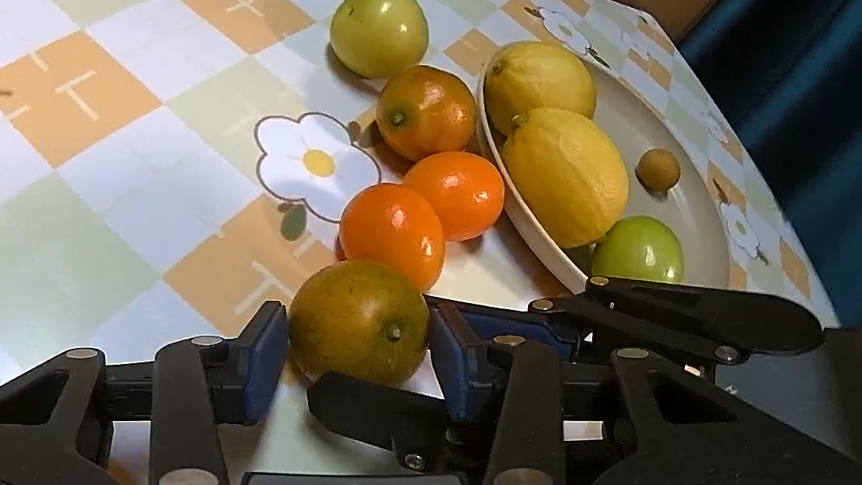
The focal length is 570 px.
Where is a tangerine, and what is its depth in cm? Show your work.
Location: (388, 224)
Edge pixels: (345, 208), (444, 252)
Apparent size = sqrt((444 - 345)^2 + (252 - 208)^2) = 108 px
Physical size: about 3.8 cm
Depth = focal length * physical size / apparent size = 570 * 3.8 / 108 = 20.1 cm
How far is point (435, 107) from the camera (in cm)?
23.0
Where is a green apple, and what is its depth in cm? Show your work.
Location: (379, 29)
Edge pixels: (334, 52), (420, 8)
Apparent size = sqrt((420 - 334)^2 + (52 - 8)^2) = 97 px
Physical size: about 4.6 cm
Depth = focal length * physical size / apparent size = 570 * 4.6 / 97 = 27.0 cm
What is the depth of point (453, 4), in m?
0.374
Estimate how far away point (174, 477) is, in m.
0.060
